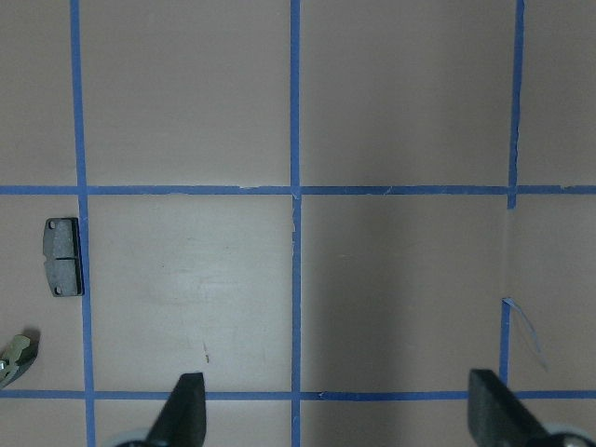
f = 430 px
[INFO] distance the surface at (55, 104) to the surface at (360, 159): 0.34 m
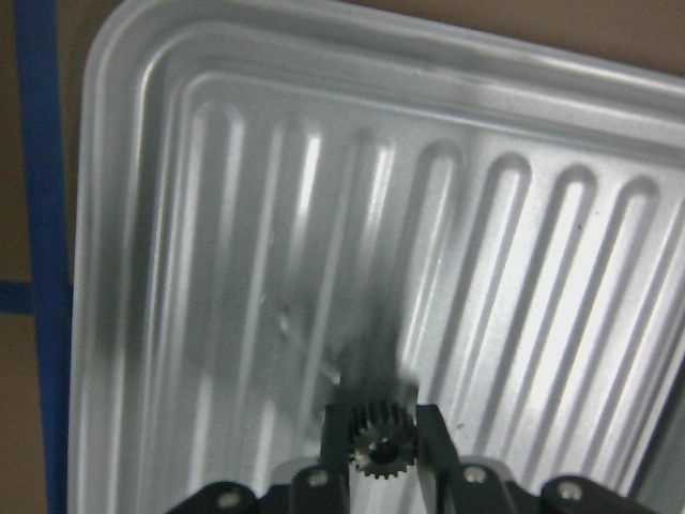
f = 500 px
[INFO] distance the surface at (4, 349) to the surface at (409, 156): 0.13 m
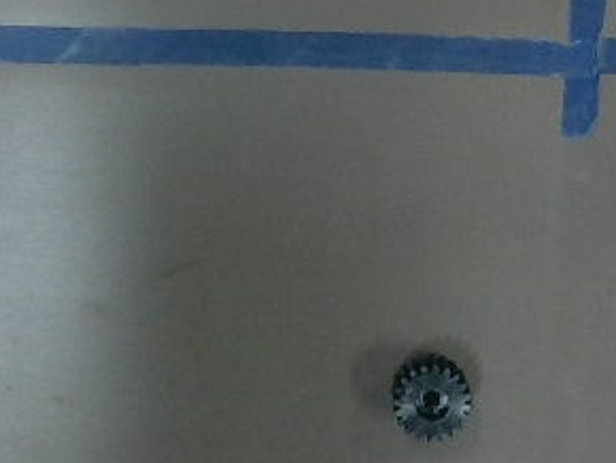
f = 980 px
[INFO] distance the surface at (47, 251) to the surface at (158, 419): 0.06 m
